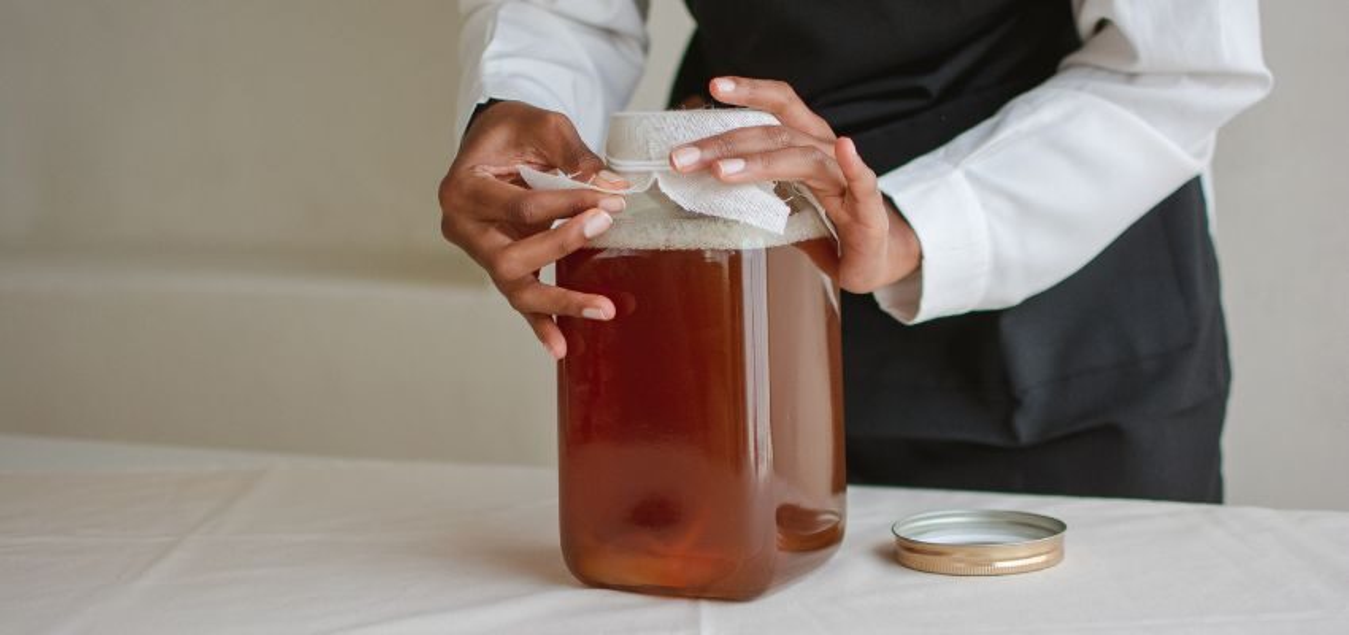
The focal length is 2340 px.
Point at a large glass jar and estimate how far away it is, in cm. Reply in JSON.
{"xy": [700, 405], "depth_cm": 126.9}
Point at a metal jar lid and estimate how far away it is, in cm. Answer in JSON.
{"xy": [980, 542], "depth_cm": 139.0}
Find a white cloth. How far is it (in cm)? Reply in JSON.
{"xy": [687, 191], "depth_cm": 124.7}
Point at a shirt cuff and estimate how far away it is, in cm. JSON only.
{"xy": [938, 242], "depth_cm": 155.5}
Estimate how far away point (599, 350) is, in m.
1.295
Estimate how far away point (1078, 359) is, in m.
1.766
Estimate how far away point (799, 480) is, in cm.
131.6
